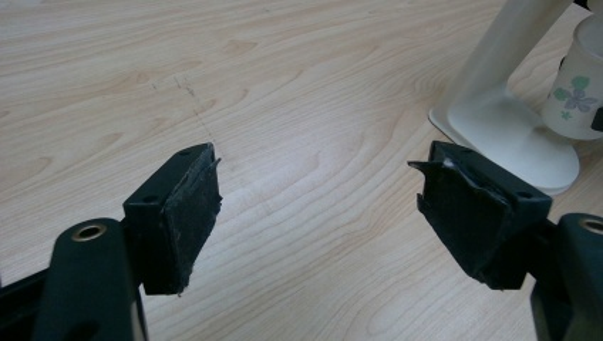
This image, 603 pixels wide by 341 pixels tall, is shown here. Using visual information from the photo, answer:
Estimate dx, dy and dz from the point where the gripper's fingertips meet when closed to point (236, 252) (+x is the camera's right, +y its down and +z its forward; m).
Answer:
(-0.048, 0.059, 0.099)

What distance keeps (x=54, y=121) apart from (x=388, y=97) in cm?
30.0

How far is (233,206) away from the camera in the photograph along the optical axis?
8.85 inches

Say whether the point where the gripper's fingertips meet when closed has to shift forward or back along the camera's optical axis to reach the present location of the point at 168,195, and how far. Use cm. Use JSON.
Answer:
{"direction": "back", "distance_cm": 3.2}

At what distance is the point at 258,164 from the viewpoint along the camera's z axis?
249mm

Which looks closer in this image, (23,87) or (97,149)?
(97,149)

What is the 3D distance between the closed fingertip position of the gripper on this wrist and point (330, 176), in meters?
0.14

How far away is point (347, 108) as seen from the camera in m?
0.30

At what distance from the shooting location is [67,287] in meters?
0.06

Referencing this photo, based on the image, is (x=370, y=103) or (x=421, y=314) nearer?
(x=421, y=314)

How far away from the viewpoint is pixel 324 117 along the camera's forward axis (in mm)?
289

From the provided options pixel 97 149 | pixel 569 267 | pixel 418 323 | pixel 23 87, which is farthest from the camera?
pixel 23 87

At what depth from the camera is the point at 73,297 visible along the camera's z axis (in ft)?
0.17

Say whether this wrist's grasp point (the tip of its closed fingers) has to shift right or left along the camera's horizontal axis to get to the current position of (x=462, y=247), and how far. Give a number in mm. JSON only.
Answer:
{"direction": "right", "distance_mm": 42}

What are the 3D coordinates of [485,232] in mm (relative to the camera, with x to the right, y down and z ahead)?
(47, 16, 79)

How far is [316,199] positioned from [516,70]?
32.5 centimetres

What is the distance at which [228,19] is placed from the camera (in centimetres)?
36.0

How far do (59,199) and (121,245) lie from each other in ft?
0.64

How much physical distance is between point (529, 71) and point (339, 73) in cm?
24.9

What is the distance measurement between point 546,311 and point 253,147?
21.9 centimetres

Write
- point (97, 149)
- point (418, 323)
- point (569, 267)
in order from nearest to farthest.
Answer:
point (569, 267) → point (418, 323) → point (97, 149)

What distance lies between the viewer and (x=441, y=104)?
292mm

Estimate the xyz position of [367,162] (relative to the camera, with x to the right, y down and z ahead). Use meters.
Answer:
(0.056, -0.007, 0.264)

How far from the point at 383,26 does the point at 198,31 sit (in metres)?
0.23

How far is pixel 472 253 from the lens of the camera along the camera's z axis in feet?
0.28

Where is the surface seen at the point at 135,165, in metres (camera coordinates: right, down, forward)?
(-0.126, -0.004, 0.234)

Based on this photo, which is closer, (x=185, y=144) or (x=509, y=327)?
(x=509, y=327)
